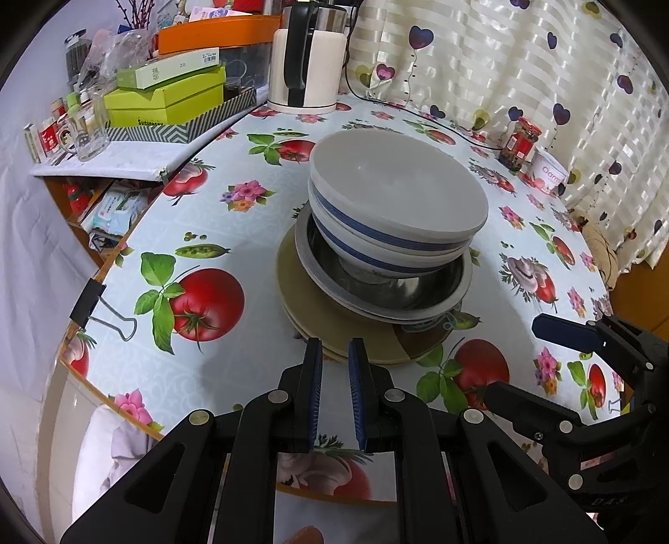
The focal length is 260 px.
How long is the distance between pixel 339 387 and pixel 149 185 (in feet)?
2.341

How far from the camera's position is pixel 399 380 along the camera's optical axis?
17.9cm

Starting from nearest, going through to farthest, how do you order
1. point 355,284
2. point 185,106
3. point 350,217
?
point 350,217
point 355,284
point 185,106

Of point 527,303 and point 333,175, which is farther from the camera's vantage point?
point 527,303

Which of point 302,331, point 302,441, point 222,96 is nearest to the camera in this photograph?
point 302,441

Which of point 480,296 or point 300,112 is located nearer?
point 480,296

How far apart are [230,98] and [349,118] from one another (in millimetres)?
254

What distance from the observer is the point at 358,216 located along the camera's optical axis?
0.371 feet

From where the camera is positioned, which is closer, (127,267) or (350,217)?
(350,217)

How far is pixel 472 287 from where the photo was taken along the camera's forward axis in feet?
0.783

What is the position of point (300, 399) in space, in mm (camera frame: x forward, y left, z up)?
(79, 11, -39)

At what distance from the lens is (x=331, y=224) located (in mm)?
127

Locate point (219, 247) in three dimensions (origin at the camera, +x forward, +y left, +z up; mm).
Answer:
(222, 105, 32)

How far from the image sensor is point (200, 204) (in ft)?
0.817

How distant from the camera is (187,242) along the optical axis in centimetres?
22.0

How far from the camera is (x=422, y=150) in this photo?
0.533 feet

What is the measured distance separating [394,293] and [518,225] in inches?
12.01

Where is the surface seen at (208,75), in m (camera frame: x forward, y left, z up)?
(0.303, 0.217, 0.359)

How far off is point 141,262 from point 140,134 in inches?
12.64

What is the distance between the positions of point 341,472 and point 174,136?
1.578 ft

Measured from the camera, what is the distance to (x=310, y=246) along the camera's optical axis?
160 mm

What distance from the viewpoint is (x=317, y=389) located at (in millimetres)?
87

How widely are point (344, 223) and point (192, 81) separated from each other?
42.0cm
